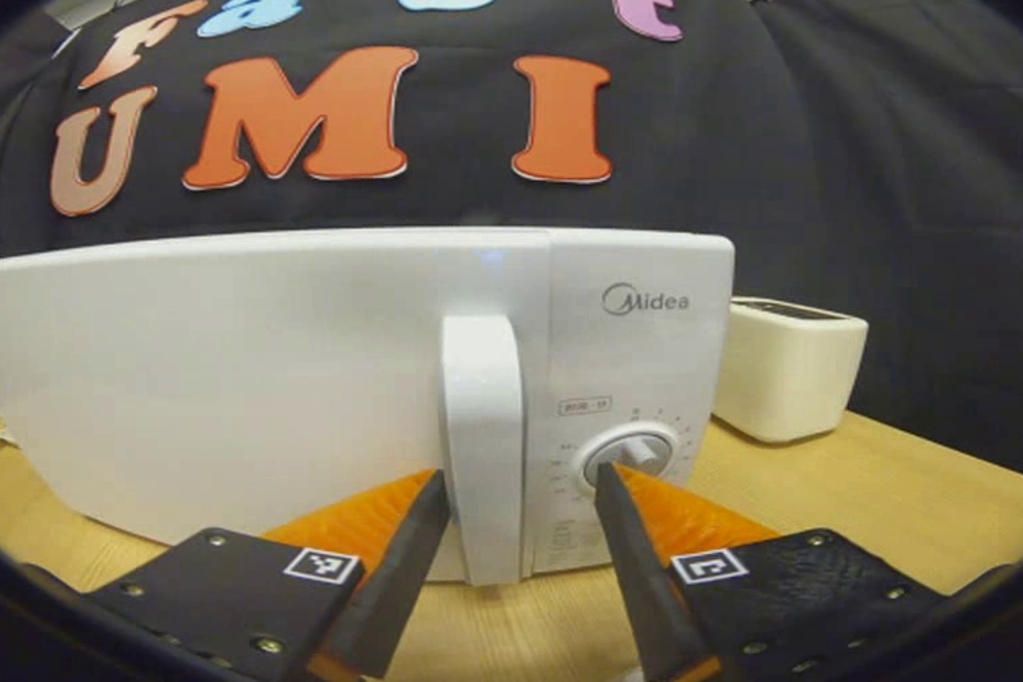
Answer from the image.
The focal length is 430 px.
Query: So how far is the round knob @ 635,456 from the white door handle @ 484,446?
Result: The distance is about 6.2 cm.
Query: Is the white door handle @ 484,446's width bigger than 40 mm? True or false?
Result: false
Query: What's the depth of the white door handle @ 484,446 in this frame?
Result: Approximately 11.7 cm.
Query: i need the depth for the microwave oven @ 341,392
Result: Approximately 13.0 cm.
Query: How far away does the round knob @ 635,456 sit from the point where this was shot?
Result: 14.4 cm or so.
